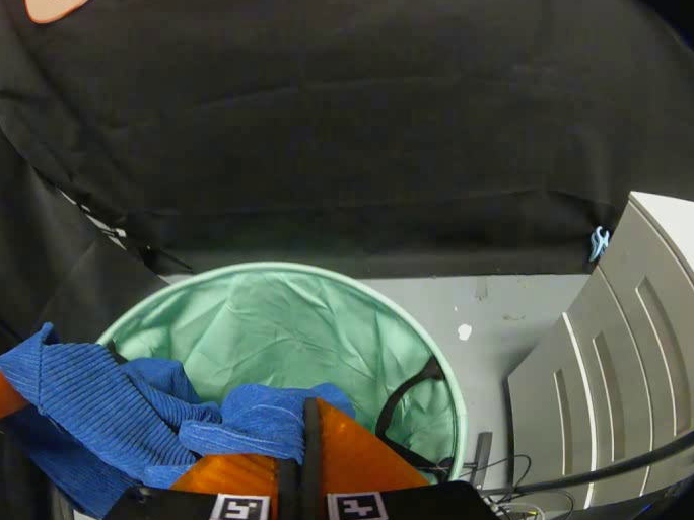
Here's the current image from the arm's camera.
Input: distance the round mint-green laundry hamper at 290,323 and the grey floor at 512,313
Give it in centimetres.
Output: My estimate is 77.6 centimetres.
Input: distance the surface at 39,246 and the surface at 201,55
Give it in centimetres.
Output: My estimate is 70.5 centimetres.
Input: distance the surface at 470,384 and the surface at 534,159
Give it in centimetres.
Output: My estimate is 68.7 centimetres.
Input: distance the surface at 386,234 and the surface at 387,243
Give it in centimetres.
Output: My estimate is 4.2 centimetres.
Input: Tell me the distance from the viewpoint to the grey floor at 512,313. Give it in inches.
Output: Close to 35.7 inches.
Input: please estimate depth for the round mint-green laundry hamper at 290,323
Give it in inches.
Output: That's 16.5 inches.
